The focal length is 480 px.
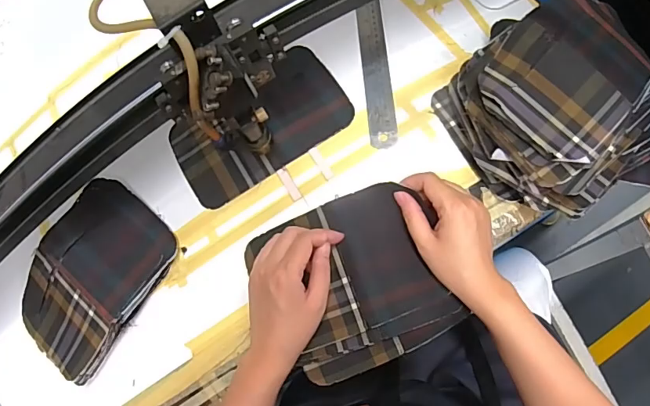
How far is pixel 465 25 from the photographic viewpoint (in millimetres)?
537

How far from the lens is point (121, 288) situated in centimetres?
46.1

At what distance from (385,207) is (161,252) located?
0.24m

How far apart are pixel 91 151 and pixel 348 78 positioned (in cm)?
29.0

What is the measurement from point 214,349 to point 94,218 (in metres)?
0.20

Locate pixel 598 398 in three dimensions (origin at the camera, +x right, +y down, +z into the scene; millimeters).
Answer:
(254, 176, 370)

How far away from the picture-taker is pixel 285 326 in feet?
1.40

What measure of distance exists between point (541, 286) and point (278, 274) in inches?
18.56

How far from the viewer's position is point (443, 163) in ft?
1.64

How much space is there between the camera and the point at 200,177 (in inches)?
20.82

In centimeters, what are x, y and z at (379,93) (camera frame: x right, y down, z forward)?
(5.8, -12.4, 52.8)

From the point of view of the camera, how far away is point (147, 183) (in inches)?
21.24

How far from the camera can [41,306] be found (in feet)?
1.55

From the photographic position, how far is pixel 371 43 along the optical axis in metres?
0.55

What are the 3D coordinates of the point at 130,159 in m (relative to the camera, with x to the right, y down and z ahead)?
(-0.236, -0.059, 0.552)

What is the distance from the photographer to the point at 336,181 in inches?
19.90
